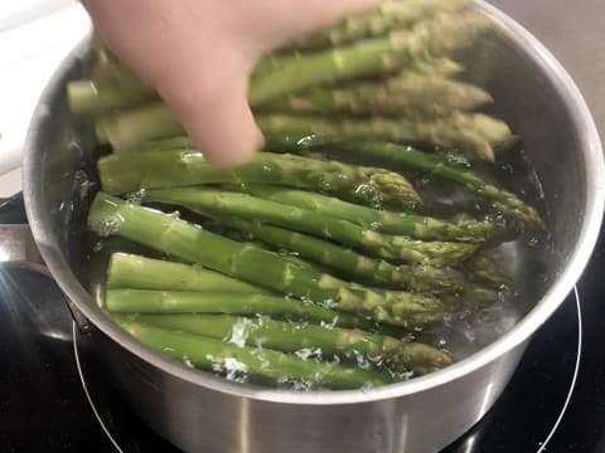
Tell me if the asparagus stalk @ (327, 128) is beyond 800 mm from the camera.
No.

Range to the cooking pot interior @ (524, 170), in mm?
489

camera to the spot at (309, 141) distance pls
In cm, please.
46.2

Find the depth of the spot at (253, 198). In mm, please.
449

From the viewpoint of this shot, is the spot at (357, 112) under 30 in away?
Yes.

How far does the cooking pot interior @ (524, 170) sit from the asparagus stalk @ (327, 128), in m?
0.084

